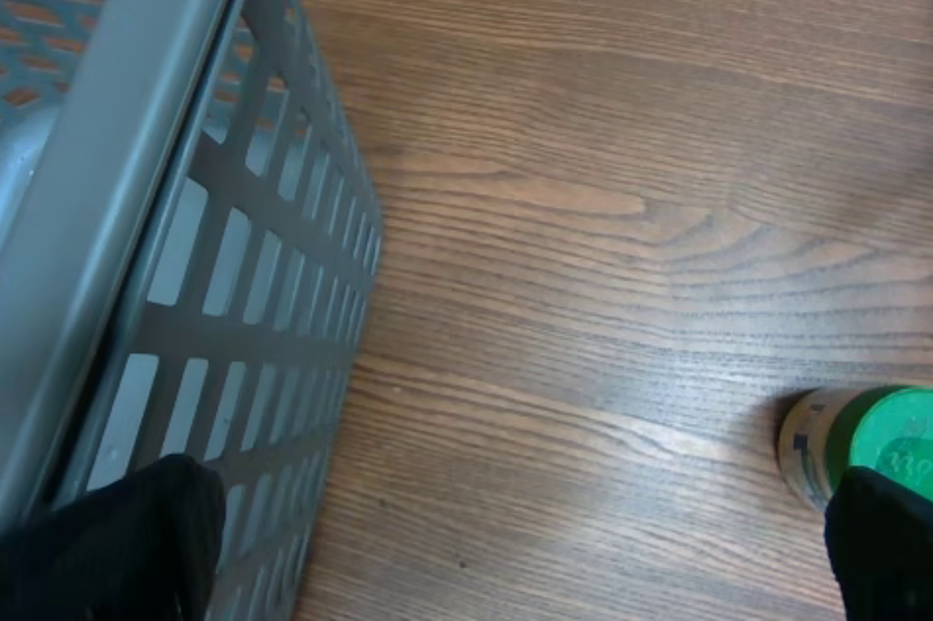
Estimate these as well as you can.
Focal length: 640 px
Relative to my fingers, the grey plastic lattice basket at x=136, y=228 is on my left.
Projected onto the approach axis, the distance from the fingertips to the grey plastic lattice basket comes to 8 mm.
